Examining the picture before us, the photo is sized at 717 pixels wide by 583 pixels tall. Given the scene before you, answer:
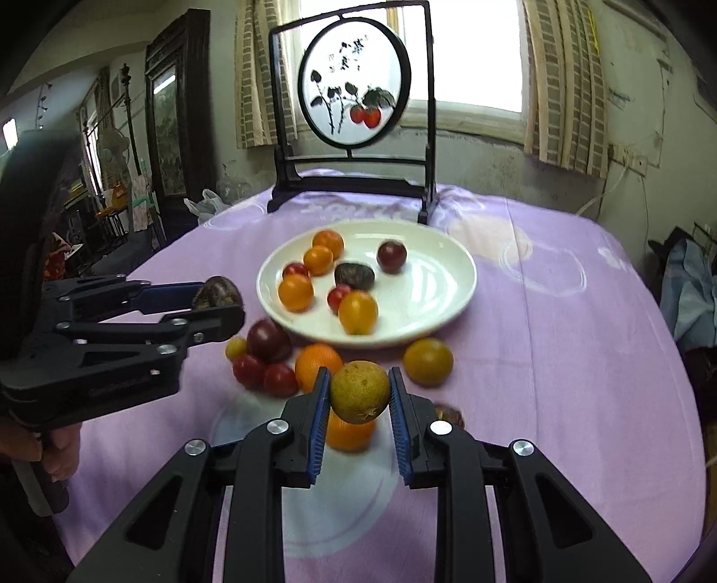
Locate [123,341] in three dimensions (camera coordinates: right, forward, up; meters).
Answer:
(-0.098, 0.083, -0.015)

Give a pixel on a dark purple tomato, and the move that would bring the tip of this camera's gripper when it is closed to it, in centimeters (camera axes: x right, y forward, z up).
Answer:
[268, 340], offset (-8.2, 10.4, 0.5)

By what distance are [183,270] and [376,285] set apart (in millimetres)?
323

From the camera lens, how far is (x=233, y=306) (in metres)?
0.144

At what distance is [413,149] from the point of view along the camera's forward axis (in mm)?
997

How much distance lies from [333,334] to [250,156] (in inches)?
56.90

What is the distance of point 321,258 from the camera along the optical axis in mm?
337

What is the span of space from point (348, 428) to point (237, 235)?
0.425 metres

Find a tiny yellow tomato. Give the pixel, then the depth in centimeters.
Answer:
(235,347), 24.1 centimeters

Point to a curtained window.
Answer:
(474,54)

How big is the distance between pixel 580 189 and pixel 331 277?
1.085 metres

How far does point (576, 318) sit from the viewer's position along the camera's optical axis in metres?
0.259

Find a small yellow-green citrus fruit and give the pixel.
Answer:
[359, 391]

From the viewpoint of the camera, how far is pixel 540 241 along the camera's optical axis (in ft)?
1.290

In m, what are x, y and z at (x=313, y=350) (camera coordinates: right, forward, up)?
(-0.036, 0.210, -0.035)

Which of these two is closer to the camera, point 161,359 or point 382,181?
point 161,359

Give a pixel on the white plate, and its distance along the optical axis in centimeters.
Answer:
[429, 287], 31.4 centimeters

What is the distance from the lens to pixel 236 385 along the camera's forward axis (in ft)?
0.750

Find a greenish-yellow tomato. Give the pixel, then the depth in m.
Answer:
(427, 361), 0.210 m

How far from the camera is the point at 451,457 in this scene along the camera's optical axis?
0.202ft

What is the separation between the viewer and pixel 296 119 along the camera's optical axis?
3.436 ft

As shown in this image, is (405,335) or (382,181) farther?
(382,181)

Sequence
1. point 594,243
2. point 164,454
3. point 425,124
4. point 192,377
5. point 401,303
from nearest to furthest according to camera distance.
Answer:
point 164,454
point 192,377
point 401,303
point 594,243
point 425,124
